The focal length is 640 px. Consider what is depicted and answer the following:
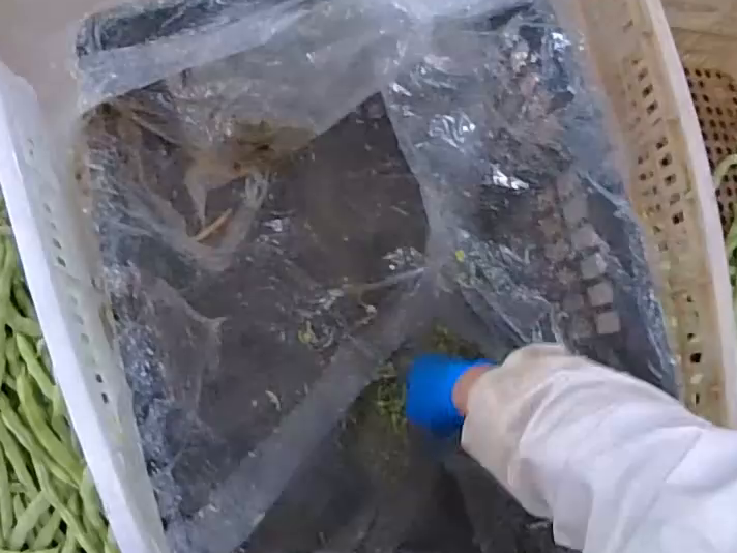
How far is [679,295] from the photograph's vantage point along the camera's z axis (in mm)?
490

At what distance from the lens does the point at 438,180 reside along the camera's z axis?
52.7cm

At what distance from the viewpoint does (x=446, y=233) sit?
1.776ft

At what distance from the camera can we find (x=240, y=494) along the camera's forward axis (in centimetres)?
39.3

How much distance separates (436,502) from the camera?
1.967 feet

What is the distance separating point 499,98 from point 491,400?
0.229 m

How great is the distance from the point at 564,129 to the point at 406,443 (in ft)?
1.186

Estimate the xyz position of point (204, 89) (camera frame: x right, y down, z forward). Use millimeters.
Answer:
(-117, -137, 442)

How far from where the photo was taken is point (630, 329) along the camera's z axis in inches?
16.71

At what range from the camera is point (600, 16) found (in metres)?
0.559

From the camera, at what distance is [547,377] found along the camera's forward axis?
0.392 metres

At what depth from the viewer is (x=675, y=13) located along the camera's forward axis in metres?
0.686

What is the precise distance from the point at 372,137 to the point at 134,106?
8.78 inches

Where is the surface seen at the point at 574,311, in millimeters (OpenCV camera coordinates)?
(166, 27, 494)

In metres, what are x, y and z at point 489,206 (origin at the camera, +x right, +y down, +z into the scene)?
(0.100, -0.058, 0.518)
